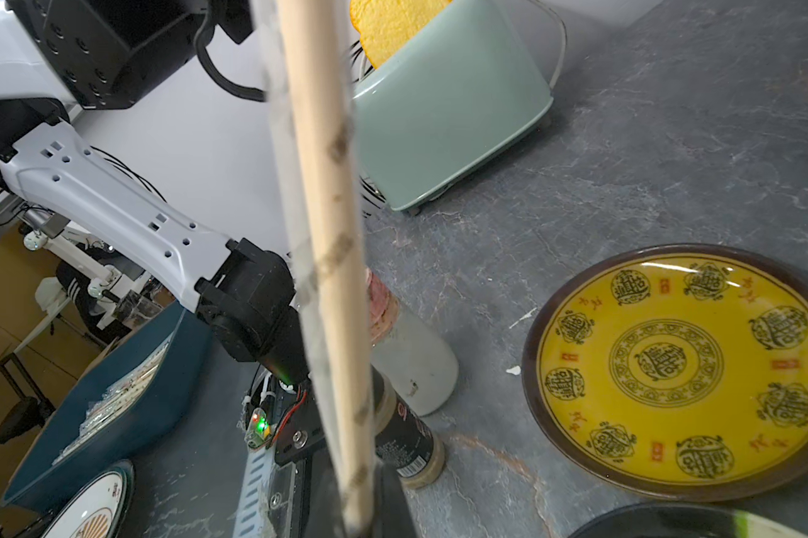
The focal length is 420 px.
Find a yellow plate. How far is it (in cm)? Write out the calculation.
Position in the image: (691, 360)
Edge pixels: (690, 245), (690, 499)
Size in the image = 499 − 245 = 254 px
True size ≈ 14.1 cm
Depth = focal length × true size ÷ size in the image = 420 × 14.1 ÷ 254 = 23.3 cm
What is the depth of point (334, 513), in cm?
7.4
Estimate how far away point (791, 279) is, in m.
0.215
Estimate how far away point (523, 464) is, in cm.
25.6
